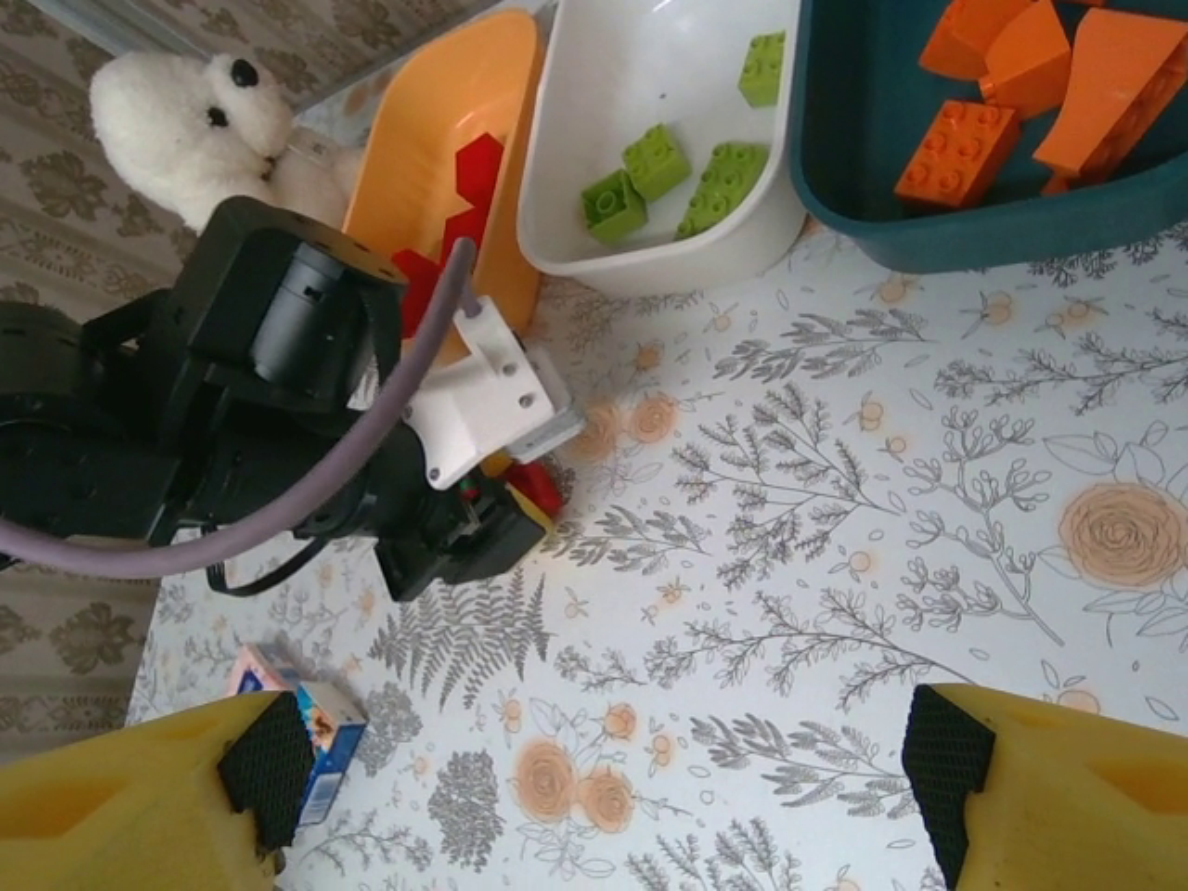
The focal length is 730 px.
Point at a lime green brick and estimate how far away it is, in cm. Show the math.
Pixel: (613, 205)
Endpoints: (588, 222), (637, 193)
Span in pixels = √((637 - 588)² + (222 - 193)²) = 57 px
Actual span ≈ 3.6 cm
Distance from the camera = focal length × actual span / span in pixels = 730 × 3.6 / 57 = 46.1 cm
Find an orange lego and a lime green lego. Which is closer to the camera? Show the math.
Orange lego: at (971, 138), depth ≈ 31.7 cm
Lime green lego: at (658, 166), depth ≈ 42.5 cm
Depths: 31.7 < 42.5
Closer to the camera: orange lego
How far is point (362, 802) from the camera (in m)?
0.46
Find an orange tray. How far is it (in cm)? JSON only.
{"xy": [468, 84], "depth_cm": 55.4}
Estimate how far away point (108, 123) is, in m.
0.47
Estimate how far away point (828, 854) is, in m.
0.29
